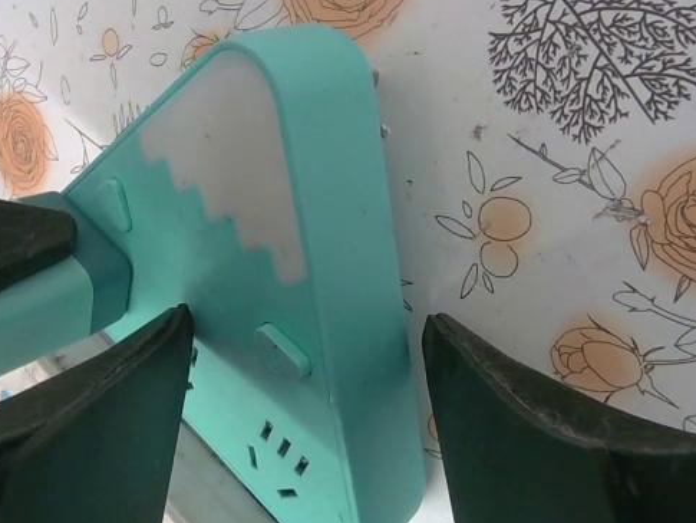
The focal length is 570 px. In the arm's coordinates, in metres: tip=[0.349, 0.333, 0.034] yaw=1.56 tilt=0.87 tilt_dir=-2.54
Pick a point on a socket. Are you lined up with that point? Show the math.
Socket: at (312, 296)
Spot straight below the gripper: (307, 323)
Gap right in the image: about 0.018 m
Gap up in the image: about 0.015 m
Image right, in the arm's axes = (cos(yaw), sin(yaw)) = (cos(1.56), sin(1.56)) = (0.011, 1.000)
Image up, in the arm's axes = (-sin(yaw), cos(yaw)) = (-1.000, 0.011)
Move = gap right * image right + gap up * image up = 0.018 * (0.011, 1.000) + 0.015 * (-1.000, 0.011) = (-0.015, 0.018) m
Goal = tip + move = (0.349, 0.333) + (-0.015, 0.018) = (0.334, 0.351) m
Length of the move = sqrt((-0.015)^2 + 0.018^2) = 0.023 m
Lined up (within 0.02 m)? 0.023 >= 0.02, so no
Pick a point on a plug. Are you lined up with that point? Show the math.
Plug: at (10, 318)
Spot straight below the gripper: (307, 323)
Gap right in the image: about -0.051 m
Gap up in the image: about 0.005 m
Image right, in the arm's axes = (cos(yaw), sin(yaw)) = (cos(1.56), sin(1.56)) = (0.011, 1.000)
Image up, in the arm's axes = (-sin(yaw), cos(yaw)) = (-1.000, 0.011)
Move = gap right * image right + gap up * image up = -0.051 * (0.011, 1.000) + 0.005 * (-1.000, 0.011) = (-0.006, -0.051) m
Goal = tip + move = (0.349, 0.333) + (-0.006, -0.051) = (0.343, 0.282) m
Length of the move = sqrt((-0.006)^2 + (-0.051)^2) = 0.051 m
Lined up (within 0.02 m)? 0.051 >= 0.02, so no
